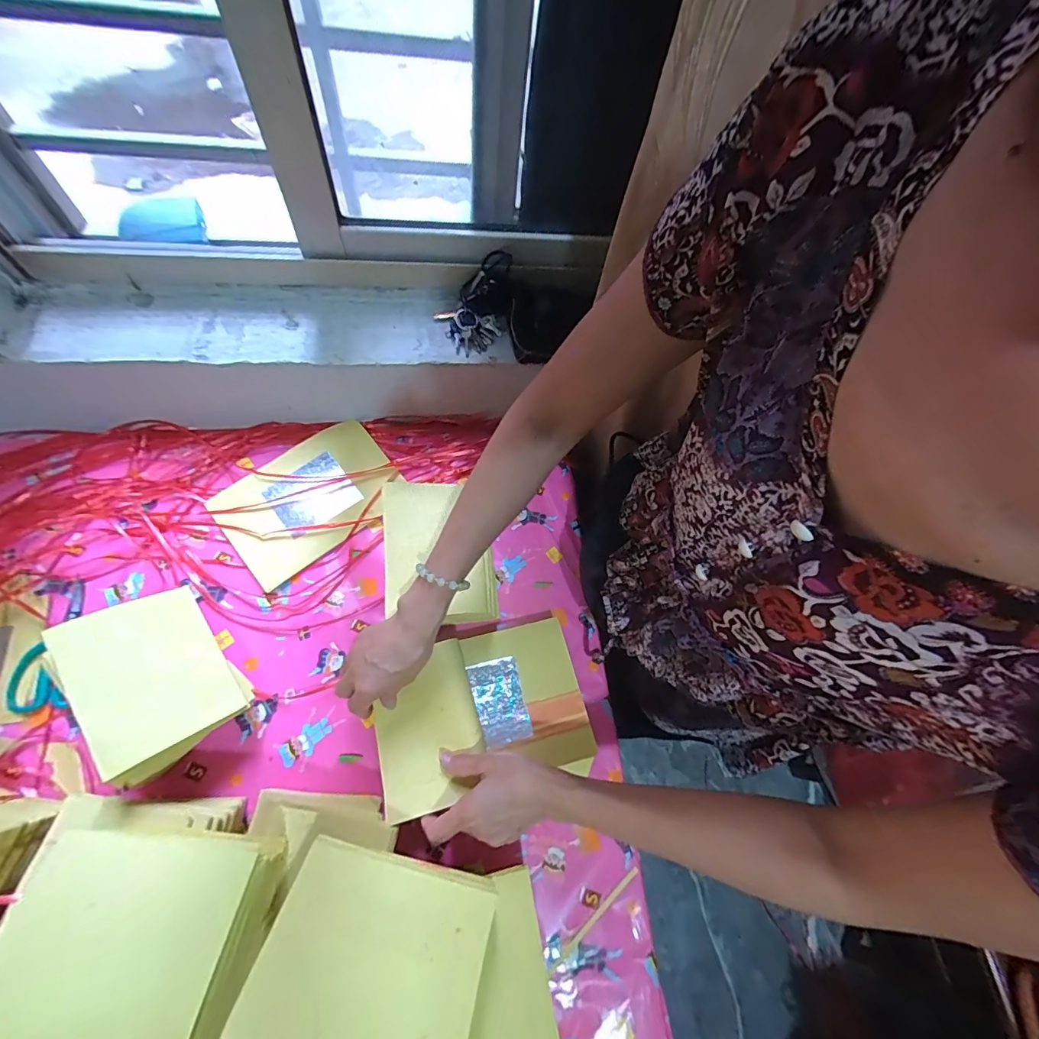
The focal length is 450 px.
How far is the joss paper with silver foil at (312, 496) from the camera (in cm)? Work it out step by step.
Opposite edges: (234, 550), (380, 449)
Actual size: about 25.2 cm
Size in the image = sqrt((380 - 234)^2 + (550 - 449)^2) = 178 px
Depth = focal length * actual size / size in the image = 450 * 25.2 / 178 = 63.7 cm
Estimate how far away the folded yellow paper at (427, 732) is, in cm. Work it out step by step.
Opposite edges: (435, 645), (454, 803)
Actual size: about 17.3 cm
Size in the image = sqrt((454 - 435)^2 + (803 - 645)^2) = 159 px
Depth = focal length * actual size / size in the image = 450 * 17.3 / 159 = 49.0 cm
